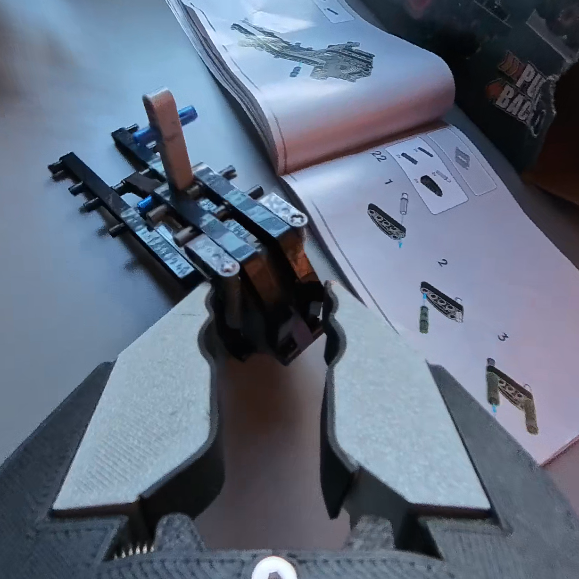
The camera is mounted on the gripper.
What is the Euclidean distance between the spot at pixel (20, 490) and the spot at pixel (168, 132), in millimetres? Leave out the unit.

114

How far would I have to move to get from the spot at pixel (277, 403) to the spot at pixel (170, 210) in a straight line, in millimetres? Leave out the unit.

96

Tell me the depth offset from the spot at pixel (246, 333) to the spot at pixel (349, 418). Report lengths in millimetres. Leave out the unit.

-77

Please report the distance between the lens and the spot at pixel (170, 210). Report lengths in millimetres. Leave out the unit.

160

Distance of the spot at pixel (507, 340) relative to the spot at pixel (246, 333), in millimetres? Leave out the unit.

136

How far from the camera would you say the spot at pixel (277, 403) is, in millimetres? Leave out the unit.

168

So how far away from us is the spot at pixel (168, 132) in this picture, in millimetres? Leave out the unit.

133

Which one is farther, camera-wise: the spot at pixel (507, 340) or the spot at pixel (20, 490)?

spot at pixel (507, 340)

